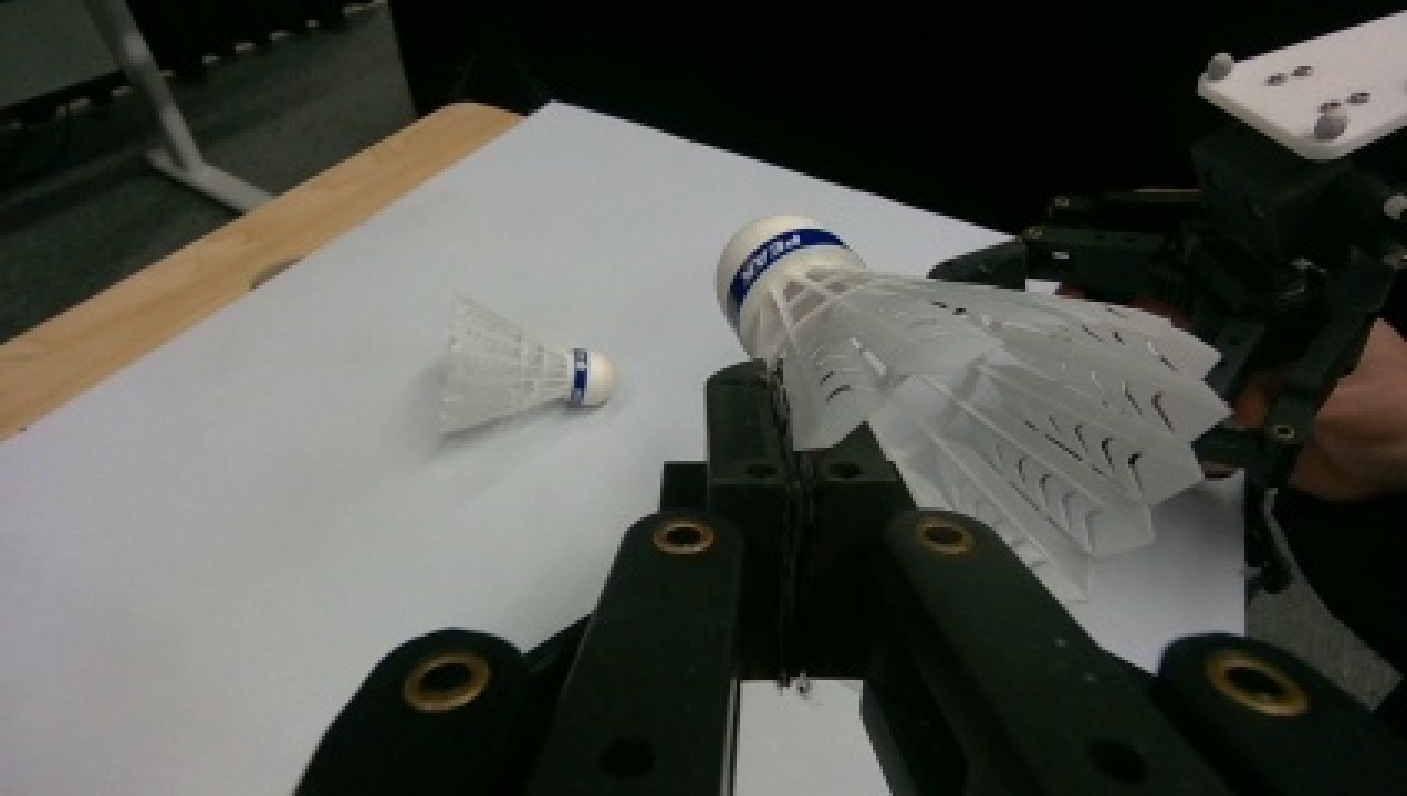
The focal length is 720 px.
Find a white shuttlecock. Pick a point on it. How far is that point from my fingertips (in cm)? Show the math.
Where the fingertips would meet: pixel (769, 441), depth ≈ 11.2 cm
White shuttlecock: pixel (509, 373), depth ≈ 31.1 cm
Ahead = object depth − fingertip depth = 31.1 − 11.2 = 19.9 cm
Right of the fingertips ≈ -9.3 cm
Down from the fingertips ≈ -1.8 cm
Distance = √(ahead² + right² + down²) = √(19.9² + (-9.3)² + (-1.8)²) = 22.0 cm
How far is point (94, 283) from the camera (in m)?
1.340
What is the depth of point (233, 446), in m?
0.321
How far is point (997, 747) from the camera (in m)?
0.051
